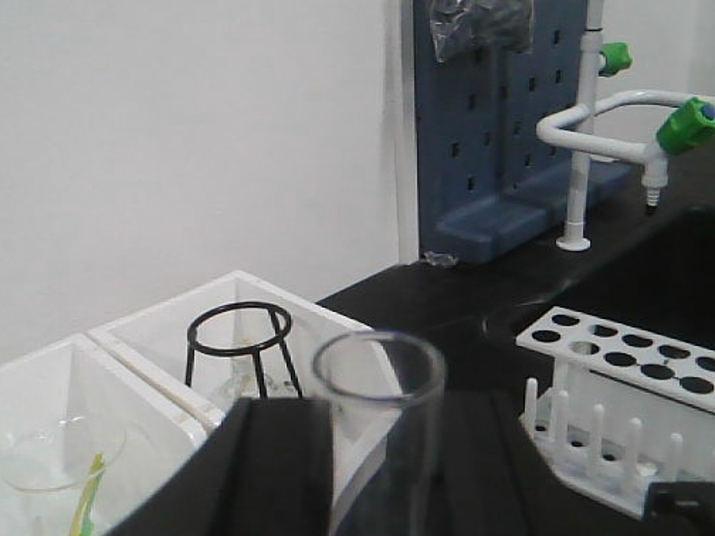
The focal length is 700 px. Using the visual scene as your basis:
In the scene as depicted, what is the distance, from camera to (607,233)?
986 millimetres

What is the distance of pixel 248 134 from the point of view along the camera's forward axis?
72.8 centimetres

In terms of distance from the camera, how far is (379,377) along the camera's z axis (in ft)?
0.356

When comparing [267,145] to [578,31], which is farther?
[578,31]

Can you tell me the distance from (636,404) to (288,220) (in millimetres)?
428

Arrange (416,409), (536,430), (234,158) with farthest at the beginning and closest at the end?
(234,158), (536,430), (416,409)

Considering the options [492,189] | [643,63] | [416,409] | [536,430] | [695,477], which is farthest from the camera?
[643,63]

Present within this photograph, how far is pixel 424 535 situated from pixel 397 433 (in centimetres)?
1.8

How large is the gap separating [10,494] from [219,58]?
1.392ft

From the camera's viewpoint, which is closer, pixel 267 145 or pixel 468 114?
pixel 267 145

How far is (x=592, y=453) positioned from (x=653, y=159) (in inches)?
12.74

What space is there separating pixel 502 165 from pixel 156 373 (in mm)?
644

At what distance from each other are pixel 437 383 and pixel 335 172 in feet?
2.429

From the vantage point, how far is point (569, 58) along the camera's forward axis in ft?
3.462

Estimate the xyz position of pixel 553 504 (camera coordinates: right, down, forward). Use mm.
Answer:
(25, 30, 88)

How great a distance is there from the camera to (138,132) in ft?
2.117

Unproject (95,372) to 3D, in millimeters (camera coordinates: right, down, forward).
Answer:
(-203, 81, 553)

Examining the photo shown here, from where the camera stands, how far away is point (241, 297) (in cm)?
67.2

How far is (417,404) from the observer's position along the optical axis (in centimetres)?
9.1

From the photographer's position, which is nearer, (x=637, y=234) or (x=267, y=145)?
(x=267, y=145)

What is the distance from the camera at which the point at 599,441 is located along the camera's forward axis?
0.529 m

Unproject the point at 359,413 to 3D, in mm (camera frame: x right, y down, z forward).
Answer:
(0, 19, 90)

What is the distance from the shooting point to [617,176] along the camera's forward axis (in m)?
1.081
